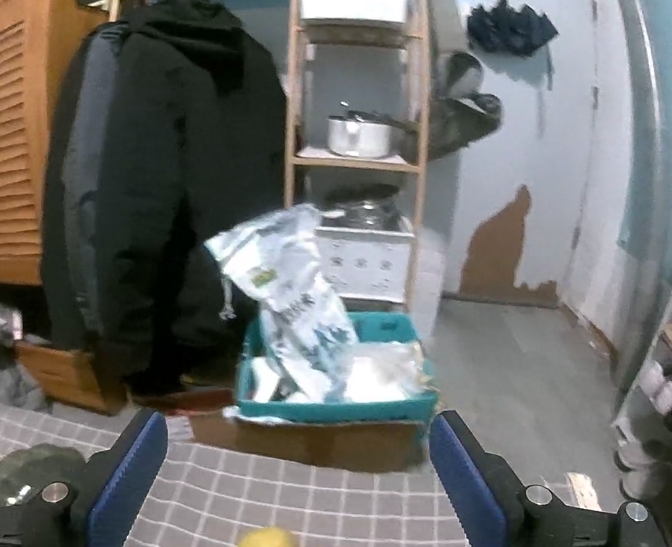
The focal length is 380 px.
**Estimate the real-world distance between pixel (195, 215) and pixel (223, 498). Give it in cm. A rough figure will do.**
The segment joining pixel (195, 215) and pixel (223, 498) has a length of 48 centimetres.

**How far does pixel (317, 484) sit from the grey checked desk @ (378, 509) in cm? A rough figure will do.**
The distance of the grey checked desk @ (378, 509) from pixel (317, 484) is about 8 centimetres.

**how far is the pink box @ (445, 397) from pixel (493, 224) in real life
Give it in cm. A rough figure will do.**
I can't find the pink box in this picture.

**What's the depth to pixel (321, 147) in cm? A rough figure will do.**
Pixel (321, 147) is at a depth of 99 centimetres.

